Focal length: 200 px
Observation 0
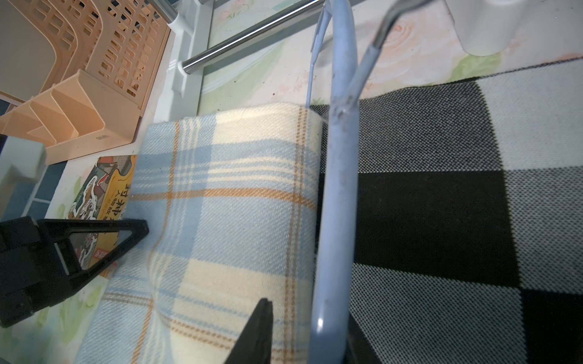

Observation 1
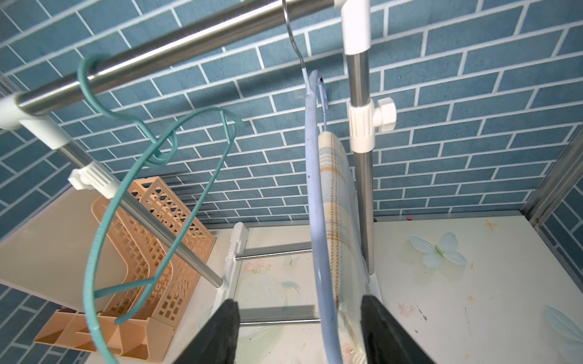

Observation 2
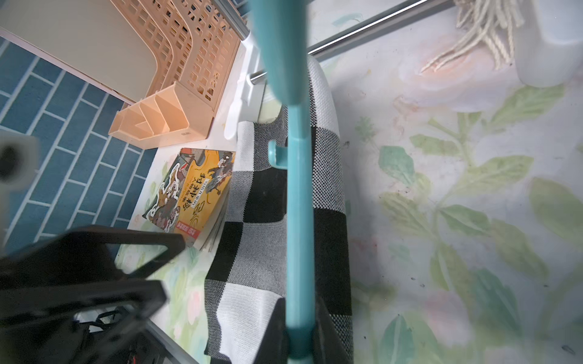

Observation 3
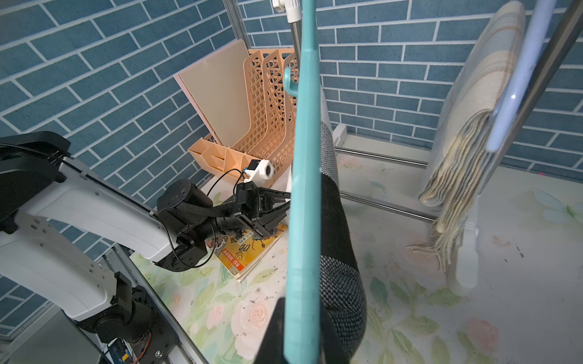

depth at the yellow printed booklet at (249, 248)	0.503 meters
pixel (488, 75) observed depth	0.234 meters
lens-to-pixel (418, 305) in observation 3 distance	0.383 meters
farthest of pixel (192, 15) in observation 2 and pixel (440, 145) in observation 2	Pixel (192, 15) in observation 2
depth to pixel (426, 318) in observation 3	0.367 meters
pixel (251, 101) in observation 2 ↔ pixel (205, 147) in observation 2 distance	0.157 meters
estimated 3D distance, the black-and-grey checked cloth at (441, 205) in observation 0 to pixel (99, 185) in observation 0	0.491 meters
